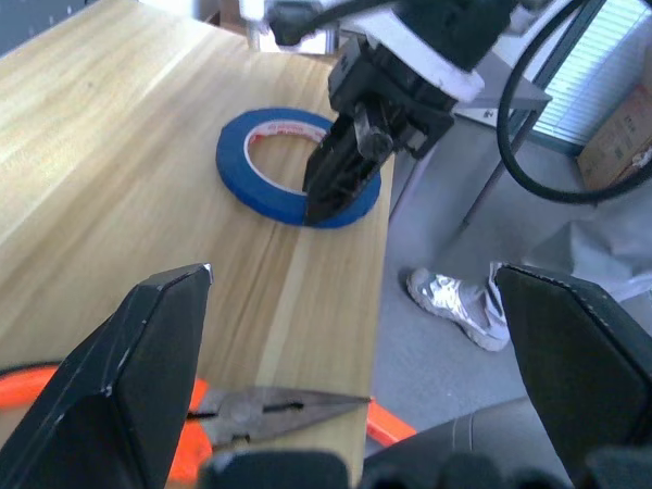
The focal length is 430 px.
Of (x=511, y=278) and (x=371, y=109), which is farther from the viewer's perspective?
(x=371, y=109)

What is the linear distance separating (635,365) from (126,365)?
0.245 feet

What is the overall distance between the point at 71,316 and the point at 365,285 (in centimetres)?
15.3

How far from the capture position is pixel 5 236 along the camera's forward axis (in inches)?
8.61

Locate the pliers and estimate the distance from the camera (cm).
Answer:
[266, 403], 18.1 cm

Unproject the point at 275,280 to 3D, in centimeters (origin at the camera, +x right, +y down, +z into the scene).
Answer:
(-2.8, 2.0, 23.8)

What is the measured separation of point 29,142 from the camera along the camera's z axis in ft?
0.87

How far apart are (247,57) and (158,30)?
0.282 ft

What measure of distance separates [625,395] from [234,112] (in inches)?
12.51

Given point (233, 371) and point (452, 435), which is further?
point (452, 435)

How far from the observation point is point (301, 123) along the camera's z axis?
330mm

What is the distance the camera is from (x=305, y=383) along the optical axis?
0.20m

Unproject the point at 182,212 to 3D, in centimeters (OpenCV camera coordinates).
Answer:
(-8.6, -1.9, 25.5)

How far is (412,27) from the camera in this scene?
0.573ft

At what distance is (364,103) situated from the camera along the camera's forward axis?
205 mm

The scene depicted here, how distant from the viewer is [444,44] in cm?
17.9

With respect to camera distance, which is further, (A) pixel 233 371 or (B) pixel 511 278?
(A) pixel 233 371

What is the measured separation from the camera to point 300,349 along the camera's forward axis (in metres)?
0.21
